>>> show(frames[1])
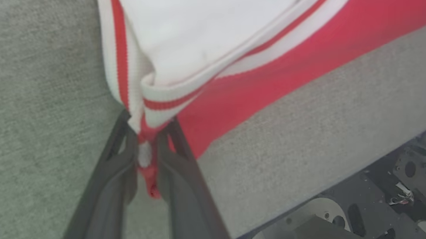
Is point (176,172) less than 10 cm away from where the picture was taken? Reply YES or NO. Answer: YES
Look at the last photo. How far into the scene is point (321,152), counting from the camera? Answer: 16.0 cm
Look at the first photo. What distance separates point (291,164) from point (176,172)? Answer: 9.1 cm
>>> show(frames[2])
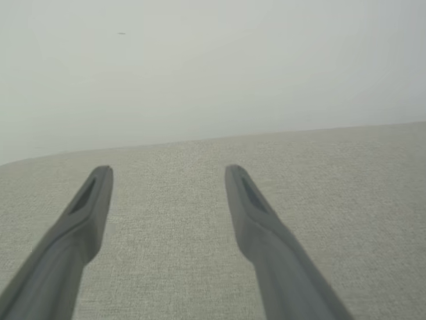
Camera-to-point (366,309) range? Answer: 20.3 cm
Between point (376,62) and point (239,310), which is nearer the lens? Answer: point (239,310)
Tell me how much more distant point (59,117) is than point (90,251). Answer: 54.0 cm
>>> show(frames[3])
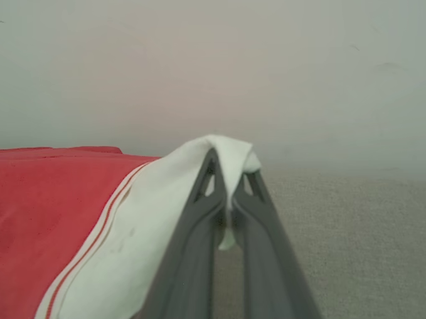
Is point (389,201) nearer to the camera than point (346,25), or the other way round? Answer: point (389,201)
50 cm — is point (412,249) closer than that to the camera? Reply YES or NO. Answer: YES
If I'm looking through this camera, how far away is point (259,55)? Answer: 45.4 cm
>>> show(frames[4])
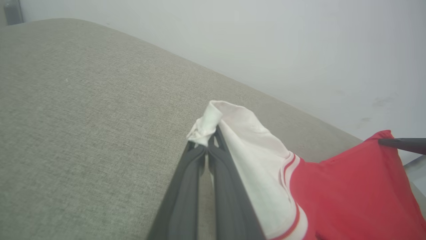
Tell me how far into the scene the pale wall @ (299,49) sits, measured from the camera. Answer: 56.0 cm
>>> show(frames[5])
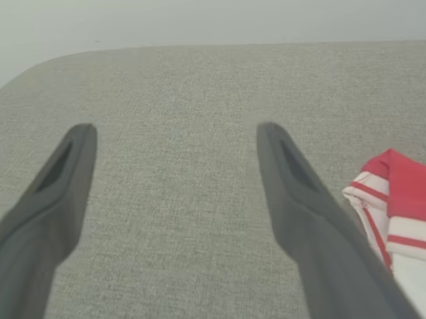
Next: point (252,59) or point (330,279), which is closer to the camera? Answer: point (330,279)
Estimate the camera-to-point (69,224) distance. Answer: 8.5 cm
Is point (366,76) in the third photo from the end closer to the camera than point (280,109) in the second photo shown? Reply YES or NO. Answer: YES
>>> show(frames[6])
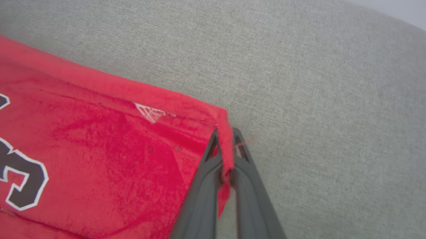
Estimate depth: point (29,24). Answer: 21.3 cm
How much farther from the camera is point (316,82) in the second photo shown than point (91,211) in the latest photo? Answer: 46.5 cm
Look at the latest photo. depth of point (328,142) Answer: 16.6 cm
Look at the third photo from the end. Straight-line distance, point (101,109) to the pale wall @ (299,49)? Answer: 61.3 cm
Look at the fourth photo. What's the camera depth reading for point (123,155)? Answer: 16.3 cm
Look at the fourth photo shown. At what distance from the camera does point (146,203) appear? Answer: 14.3 cm
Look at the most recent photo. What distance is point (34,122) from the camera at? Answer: 17.2 cm
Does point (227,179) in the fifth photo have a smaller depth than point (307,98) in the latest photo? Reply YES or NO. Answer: NO
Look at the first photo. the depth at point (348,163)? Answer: 17.1 cm
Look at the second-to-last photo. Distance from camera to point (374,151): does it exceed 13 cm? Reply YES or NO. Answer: YES
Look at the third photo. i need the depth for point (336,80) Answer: 44.4 cm
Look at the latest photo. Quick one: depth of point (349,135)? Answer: 16.9 cm
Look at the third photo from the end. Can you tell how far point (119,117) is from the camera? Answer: 19.2 cm
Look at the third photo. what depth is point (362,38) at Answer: 40.4 cm
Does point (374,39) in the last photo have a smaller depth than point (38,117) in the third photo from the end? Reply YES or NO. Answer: NO
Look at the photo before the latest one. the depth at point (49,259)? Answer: 7.9 cm
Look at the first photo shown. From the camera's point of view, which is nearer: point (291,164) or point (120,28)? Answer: point (120,28)
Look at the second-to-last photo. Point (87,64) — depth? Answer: 48.9 cm
